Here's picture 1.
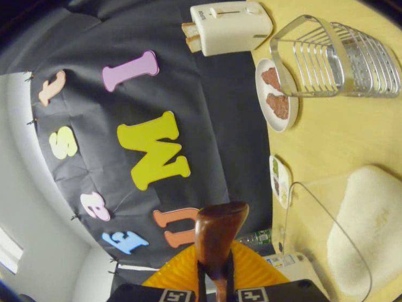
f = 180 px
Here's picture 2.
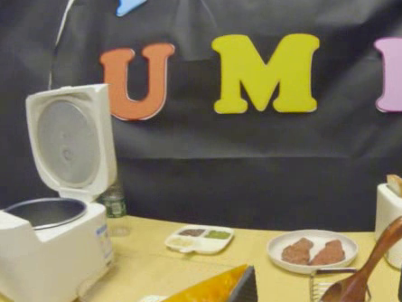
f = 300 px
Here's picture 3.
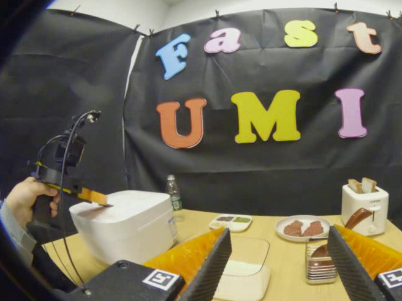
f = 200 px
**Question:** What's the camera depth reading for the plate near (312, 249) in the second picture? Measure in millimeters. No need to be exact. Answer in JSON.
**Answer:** {"estimate_mm": 596}

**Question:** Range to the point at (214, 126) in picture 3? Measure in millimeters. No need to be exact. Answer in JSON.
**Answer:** {"estimate_mm": 1086}

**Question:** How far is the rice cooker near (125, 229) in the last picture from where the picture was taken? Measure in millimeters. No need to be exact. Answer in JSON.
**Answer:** {"estimate_mm": 420}

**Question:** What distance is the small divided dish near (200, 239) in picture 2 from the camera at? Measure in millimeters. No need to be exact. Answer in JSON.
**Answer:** {"estimate_mm": 722}

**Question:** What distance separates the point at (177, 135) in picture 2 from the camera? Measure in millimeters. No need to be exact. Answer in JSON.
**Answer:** {"estimate_mm": 1058}

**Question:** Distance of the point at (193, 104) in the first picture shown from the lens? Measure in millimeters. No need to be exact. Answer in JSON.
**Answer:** {"estimate_mm": 755}

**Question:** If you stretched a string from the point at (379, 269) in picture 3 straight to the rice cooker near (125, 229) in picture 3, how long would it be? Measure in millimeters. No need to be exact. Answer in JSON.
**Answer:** {"estimate_mm": 481}

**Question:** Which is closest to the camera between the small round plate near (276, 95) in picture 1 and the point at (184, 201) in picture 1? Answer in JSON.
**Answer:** {"estimate": "small round plate near (276, 95) in picture 1"}

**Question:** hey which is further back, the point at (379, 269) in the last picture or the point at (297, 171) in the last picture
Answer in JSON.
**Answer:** {"estimate": "point at (297, 171) in the last picture"}

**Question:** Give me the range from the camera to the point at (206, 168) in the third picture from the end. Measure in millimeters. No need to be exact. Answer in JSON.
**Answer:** {"estimate_mm": 831}

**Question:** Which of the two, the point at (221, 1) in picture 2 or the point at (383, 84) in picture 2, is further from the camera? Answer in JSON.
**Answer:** {"estimate": "point at (221, 1) in picture 2"}

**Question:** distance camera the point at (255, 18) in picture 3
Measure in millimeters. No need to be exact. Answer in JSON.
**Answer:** {"estimate_mm": 1002}

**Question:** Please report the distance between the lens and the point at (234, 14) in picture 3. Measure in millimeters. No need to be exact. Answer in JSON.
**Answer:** {"estimate_mm": 1058}

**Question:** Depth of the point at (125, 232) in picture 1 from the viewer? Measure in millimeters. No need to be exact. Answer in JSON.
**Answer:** {"estimate_mm": 967}

